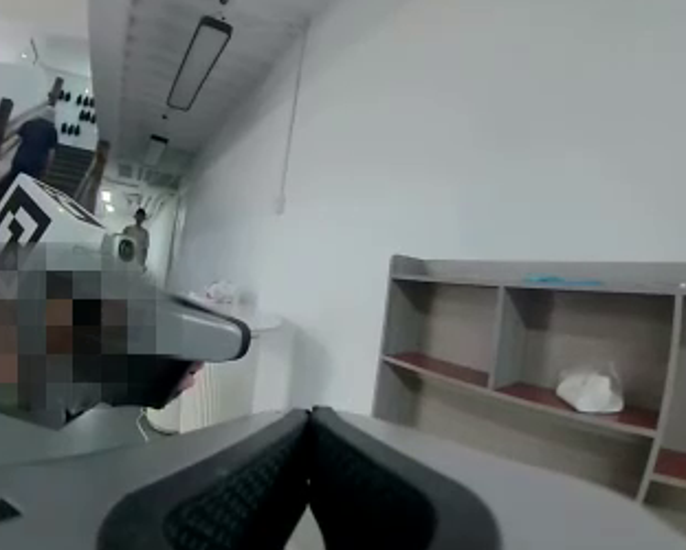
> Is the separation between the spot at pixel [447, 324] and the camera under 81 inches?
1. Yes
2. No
1
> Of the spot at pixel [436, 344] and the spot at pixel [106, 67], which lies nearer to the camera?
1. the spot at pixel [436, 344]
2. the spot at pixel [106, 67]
1
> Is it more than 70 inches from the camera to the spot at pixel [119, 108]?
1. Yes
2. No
1
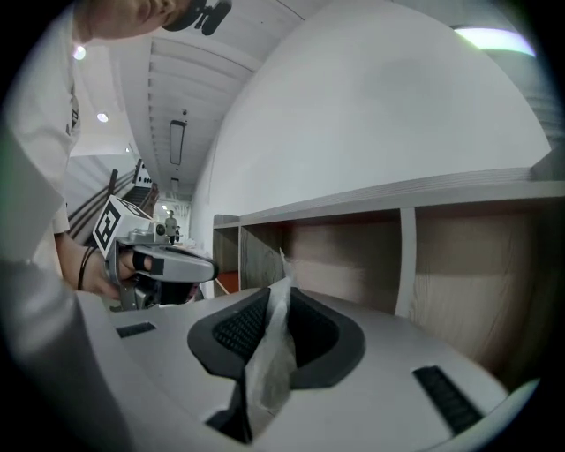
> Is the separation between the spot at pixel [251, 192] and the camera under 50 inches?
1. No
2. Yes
2
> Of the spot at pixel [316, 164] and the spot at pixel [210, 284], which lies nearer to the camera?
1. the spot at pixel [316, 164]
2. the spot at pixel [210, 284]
1
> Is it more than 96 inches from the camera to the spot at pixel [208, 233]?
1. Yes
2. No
2
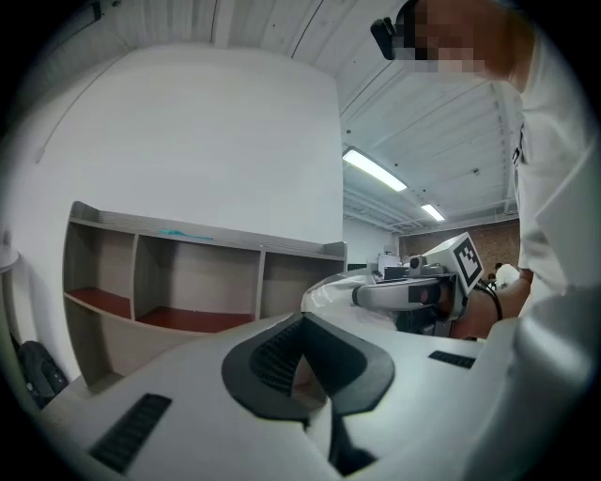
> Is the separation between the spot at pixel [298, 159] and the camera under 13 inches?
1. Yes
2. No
2
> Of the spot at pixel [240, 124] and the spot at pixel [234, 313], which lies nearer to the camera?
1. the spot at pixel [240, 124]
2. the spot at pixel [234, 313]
2
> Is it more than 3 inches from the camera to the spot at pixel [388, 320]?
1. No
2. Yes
2
